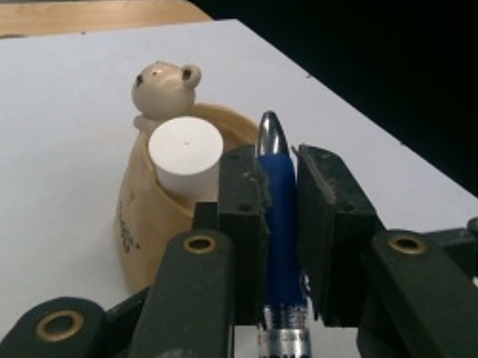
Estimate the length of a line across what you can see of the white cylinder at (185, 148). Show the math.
Real span ≈ 3.0 cm
Edges: (177, 195), (191, 117)
Span in pixels = √((191 − 177)² + (195 − 117)²) = 79 px
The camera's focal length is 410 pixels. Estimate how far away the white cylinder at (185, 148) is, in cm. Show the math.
Distance = focal length × real span / span in pixels = 410 × 3.0 / 79 = 15.6 cm
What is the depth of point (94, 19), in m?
0.443
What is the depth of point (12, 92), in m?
0.292
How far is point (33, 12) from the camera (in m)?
0.420
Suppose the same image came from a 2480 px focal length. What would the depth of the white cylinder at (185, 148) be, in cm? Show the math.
Distance = focal length × real span / span in pixels = 2480 × 3.0 / 79 = 94.2 cm
